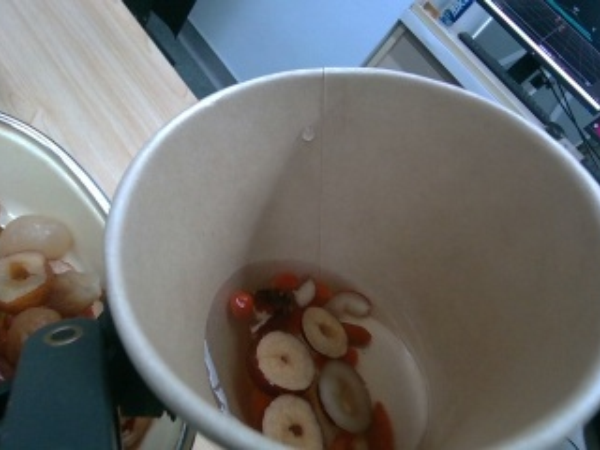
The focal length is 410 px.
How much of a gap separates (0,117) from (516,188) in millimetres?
154

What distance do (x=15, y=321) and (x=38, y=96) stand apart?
277 millimetres

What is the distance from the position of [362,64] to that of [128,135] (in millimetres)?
1203

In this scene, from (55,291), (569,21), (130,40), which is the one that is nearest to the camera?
(55,291)

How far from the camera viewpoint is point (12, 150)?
13.4 centimetres

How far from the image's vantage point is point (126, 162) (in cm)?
33.4

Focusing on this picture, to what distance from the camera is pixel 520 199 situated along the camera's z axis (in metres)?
0.087

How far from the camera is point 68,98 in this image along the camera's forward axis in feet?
1.107

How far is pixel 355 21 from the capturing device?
1374 mm

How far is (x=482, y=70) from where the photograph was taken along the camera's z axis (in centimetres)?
131.0

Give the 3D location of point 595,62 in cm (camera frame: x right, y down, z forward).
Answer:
(99.8, -54.8, 137.4)

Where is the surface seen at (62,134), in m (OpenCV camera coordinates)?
(-0.183, -0.070, 0.311)

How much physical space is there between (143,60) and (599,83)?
1.547 m

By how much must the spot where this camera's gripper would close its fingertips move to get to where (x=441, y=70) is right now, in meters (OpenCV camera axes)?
(0.436, -0.494, 1.164)

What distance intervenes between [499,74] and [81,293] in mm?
1565

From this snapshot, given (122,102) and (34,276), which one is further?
(122,102)

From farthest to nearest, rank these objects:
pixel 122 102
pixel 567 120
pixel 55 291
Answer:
pixel 567 120, pixel 122 102, pixel 55 291

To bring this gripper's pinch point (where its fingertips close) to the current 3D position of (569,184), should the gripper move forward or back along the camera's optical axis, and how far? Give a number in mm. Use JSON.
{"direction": "back", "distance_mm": 35}

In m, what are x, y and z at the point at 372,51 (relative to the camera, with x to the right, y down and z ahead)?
(0.243, -0.583, 1.366)

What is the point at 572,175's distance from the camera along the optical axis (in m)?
0.077

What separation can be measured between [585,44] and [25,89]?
1.666 meters

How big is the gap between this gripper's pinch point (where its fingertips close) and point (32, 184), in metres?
0.105

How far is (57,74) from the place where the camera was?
347 millimetres

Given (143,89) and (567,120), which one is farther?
(567,120)

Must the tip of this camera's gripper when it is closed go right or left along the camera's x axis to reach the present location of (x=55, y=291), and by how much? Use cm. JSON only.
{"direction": "left", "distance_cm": 8.1}

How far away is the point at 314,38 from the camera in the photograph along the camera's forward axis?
4.849ft

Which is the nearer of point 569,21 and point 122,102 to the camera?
point 122,102
